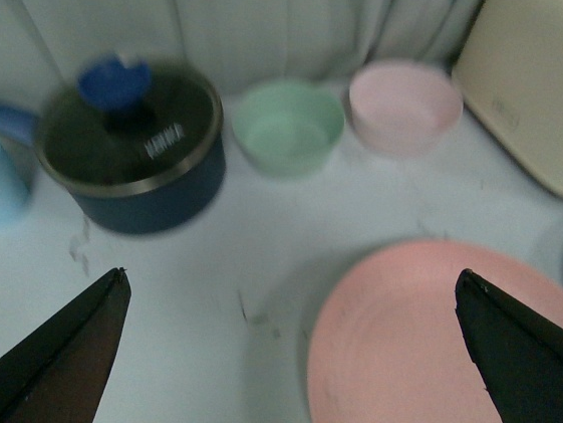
[request] How far across, left or right, is the pink plate at column 408, row 343 from the jaws?
[reply] 4.7 inches to the right
[request] How far does the camera sit from the pink plate at column 408, row 343?
[reply] 12.4 inches
